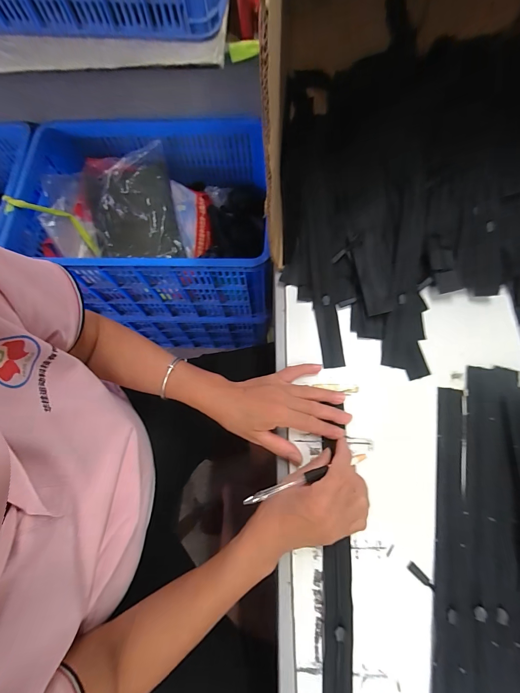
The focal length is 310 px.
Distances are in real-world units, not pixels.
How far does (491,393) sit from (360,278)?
222 mm

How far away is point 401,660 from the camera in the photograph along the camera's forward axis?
1.056 feet

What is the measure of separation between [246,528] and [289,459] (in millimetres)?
89

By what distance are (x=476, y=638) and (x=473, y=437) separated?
0.20m

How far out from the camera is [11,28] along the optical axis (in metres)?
0.64

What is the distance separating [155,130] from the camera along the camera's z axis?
76.7 cm

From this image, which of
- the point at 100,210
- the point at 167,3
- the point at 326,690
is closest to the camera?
the point at 326,690

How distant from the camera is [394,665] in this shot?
0.32 meters

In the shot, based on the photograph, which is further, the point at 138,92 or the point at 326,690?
the point at 138,92

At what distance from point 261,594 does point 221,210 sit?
3.043 feet

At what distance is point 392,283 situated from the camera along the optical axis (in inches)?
17.04

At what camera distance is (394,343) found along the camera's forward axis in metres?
0.42

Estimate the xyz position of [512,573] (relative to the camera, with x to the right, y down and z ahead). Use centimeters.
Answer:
(26.2, 23.6, 32.5)

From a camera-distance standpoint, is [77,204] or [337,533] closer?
[337,533]

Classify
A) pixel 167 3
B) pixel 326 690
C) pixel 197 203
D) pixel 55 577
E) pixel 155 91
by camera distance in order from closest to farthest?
1. pixel 55 577
2. pixel 326 690
3. pixel 167 3
4. pixel 155 91
5. pixel 197 203

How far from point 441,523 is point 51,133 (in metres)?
1.11

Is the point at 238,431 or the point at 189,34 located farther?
the point at 189,34

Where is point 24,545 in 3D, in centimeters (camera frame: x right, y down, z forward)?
(-17.2, 14.5, 22.8)

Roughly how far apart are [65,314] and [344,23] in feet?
2.17

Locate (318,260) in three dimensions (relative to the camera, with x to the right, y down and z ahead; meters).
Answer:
(0.086, -0.127, 0.458)

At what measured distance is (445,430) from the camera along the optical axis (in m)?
0.39

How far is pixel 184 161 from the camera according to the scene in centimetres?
85.4

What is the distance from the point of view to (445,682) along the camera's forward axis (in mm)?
315
